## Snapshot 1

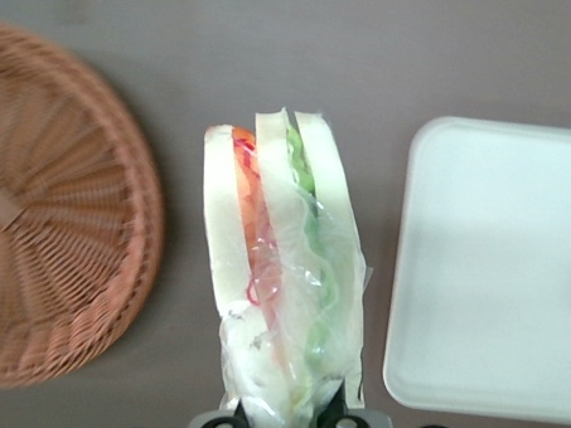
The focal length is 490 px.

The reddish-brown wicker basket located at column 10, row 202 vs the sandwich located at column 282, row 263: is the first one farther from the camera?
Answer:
Yes
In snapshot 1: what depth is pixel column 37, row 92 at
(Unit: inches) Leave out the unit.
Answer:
16.7
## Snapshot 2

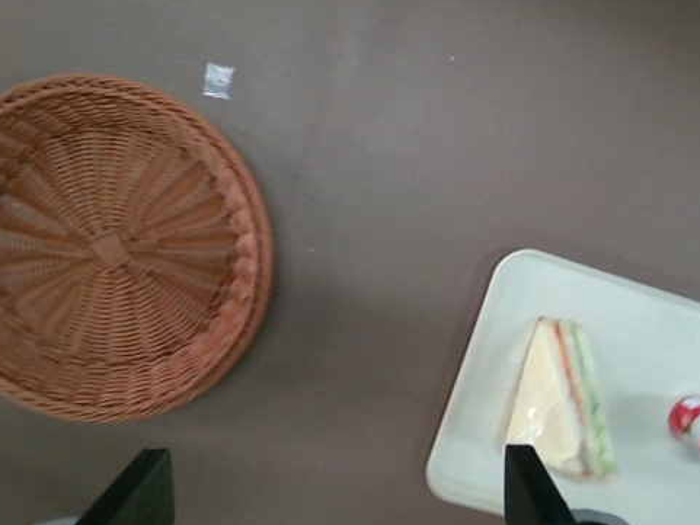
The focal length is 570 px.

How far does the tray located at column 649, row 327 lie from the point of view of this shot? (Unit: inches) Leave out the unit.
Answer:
21.9
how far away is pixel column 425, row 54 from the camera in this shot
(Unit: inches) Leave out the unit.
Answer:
20.5
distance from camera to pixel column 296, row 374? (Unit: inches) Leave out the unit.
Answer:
21.9
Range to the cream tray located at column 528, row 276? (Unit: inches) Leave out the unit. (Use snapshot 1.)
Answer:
16.7
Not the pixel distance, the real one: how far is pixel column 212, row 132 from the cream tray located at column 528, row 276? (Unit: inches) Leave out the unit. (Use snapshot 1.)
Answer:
14.1
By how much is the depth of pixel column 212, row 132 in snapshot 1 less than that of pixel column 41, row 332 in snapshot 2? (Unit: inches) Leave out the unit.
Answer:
13.8
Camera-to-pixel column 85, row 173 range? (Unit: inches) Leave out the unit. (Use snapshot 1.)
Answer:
17.0
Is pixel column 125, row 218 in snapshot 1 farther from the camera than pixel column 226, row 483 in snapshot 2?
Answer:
No
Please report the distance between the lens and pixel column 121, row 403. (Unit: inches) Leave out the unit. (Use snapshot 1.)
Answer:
18.9
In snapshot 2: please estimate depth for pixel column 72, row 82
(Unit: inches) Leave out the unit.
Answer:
18.1
